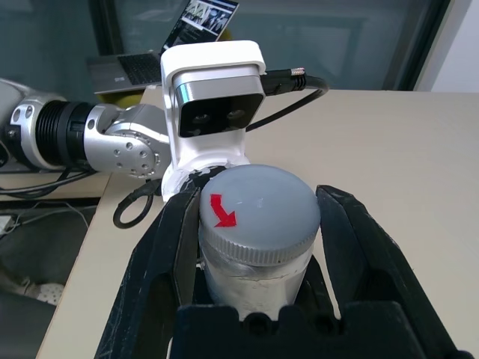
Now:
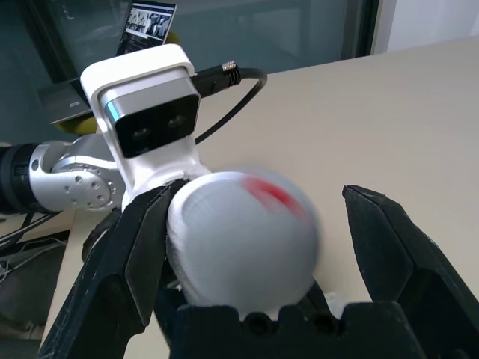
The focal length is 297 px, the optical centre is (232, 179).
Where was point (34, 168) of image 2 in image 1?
[89, 127]
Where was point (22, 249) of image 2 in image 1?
[34, 206]
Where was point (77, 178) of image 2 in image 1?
[128, 144]
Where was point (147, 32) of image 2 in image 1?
[203, 24]
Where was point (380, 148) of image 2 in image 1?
[412, 183]
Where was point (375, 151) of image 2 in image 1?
[406, 185]
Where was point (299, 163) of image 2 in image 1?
[328, 181]
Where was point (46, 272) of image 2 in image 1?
[52, 234]
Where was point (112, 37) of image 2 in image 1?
[163, 22]
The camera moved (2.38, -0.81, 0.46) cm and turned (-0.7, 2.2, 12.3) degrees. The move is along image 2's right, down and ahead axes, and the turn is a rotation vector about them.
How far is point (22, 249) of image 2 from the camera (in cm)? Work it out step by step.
In image 1: (34, 206)
Lens distortion: small
With the camera's turn undone = (34, 206) rotated by (0.7, -2.2, -12.3) degrees = (28, 247)
Disparity in x = 28 - 22 = 6 px, too small to triangulate
Depth ≈ 134.9 cm
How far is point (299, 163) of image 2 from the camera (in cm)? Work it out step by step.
In image 1: (328, 181)
Lens distortion: small
With the camera's turn undone = (328, 181) rotated by (0.7, -2.2, -12.3) degrees = (314, 158)
Disparity in x = 314 - 299 = 15 px
Pixels from centre = 314 - 232 = 82 px
Depth = (focal length * move right - pixels from centre * move ahead) / disparity = (297 * 2.38 - 82 * 0.46) / 15 = (706.86 - 37.72) / 15 = 669.14 / 15 = 44.6 cm
